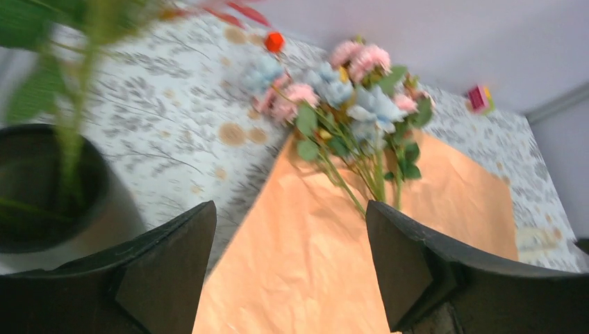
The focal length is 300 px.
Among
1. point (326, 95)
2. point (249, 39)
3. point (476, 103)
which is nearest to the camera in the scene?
point (326, 95)

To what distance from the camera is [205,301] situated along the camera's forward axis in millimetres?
291

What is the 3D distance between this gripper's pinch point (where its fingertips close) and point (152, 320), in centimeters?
8.0

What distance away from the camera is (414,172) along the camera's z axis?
539mm

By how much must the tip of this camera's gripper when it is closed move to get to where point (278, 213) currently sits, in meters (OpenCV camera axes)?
(-0.021, 0.038, 0.249)

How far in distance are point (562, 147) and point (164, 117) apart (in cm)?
98.9

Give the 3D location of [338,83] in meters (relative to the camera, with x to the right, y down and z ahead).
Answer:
(0.068, -0.139, 0.475)

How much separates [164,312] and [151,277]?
0.052ft

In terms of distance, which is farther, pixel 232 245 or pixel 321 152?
pixel 321 152

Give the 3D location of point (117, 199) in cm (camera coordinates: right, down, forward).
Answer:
(-10.9, 1.8, 18.2)

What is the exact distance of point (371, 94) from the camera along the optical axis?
460 mm

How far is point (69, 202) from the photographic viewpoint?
16.0cm

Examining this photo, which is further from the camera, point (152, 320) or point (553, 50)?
point (553, 50)

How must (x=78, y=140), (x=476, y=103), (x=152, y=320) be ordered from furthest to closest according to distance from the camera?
(x=476, y=103), (x=78, y=140), (x=152, y=320)

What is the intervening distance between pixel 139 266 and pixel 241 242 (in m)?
0.261

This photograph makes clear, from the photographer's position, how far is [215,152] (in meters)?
0.427

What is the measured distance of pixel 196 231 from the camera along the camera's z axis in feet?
0.387

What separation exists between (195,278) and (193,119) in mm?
354

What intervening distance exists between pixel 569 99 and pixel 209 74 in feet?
3.046

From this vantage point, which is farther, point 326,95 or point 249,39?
point 249,39

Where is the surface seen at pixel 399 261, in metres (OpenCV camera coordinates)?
(0.036, 0.032, 0.103)

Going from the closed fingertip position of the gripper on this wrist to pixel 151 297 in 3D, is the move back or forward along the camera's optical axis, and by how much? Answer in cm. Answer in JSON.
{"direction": "back", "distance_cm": 6.7}

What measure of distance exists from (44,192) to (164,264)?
0.112 m

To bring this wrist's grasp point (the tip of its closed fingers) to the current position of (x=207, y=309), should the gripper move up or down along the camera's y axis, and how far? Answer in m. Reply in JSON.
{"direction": "down", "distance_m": 0.118}

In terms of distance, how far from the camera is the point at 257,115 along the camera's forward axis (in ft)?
1.576

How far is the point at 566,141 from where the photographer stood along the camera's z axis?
799 millimetres

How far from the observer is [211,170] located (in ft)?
1.360
